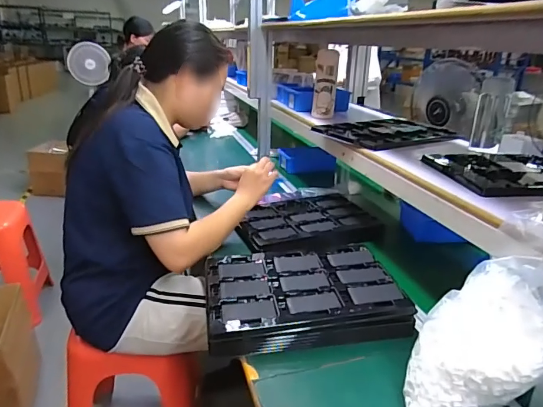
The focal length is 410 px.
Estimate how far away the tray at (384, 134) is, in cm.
103.7
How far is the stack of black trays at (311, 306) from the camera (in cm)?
73.4
